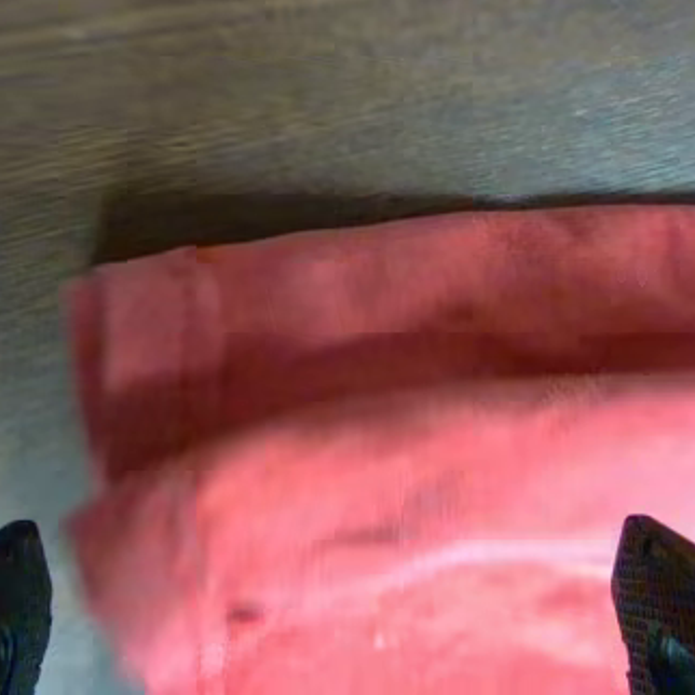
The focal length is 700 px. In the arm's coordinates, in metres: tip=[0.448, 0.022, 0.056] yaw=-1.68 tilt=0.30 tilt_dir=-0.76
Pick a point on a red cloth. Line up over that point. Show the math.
Red cloth: pixel (365, 460)
Spot straight below the gripper: (293, 442)
Error right in the picture ~ 0.014 m
Error up in the picture ~ -0.005 m
Picture right, in the arm's axes = (cos(yaw), sin(yaw)) = (cos(-1.68), sin(-1.68)) = (-0.109, -0.994)
Picture up, in the arm's axes = (-sin(yaw), cos(yaw)) = (0.994, -0.109)
Move = error right * picture right + error up * picture up = 0.014 * (-0.109, -0.994) + (-0.005) * (0.994, -0.109) = (-0.006, -0.013) m
Goal = tip + move = (0.448, 0.022) + (-0.006, -0.013) = (0.442, 0.009) m
Distance to move = sqrt((-0.006)**2 + (-0.013)**2) = 0.014 m
Lined up already (within 0.02 m)? 0.014 < 0.02, so yes
